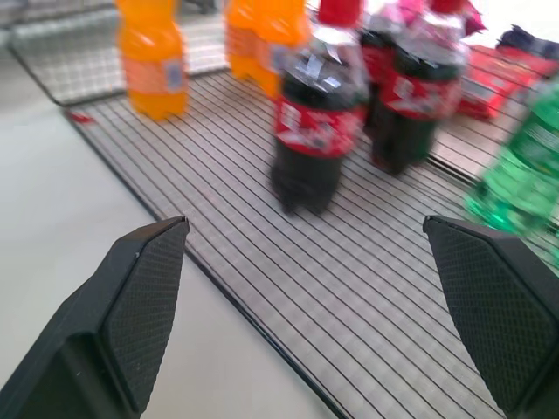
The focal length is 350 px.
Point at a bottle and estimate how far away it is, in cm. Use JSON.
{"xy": [150, 41], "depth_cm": 30.6}
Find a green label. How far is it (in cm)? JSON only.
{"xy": [534, 143], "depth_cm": 23.5}
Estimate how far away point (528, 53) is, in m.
0.46
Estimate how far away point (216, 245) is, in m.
0.26
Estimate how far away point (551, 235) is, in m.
0.28
